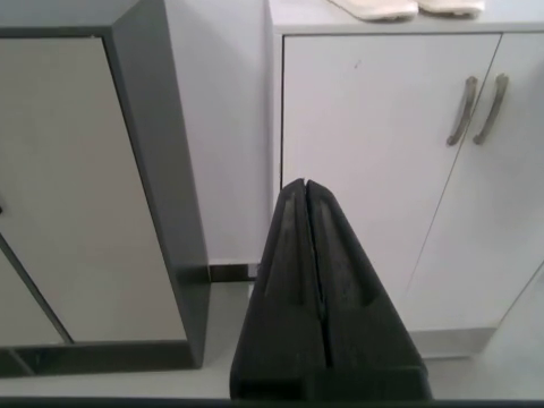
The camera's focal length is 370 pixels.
Estimate the distance that separates point column 538, row 206 and the dark cabinet at column 27, row 170. Give it in inches. 29.2
Could you check if point column 5, row 112 is closer to the camera than 8 inches? No.
Is the white cabinet at column 368, row 147 or is point column 500, row 315 the farther one from the camera? point column 500, row 315
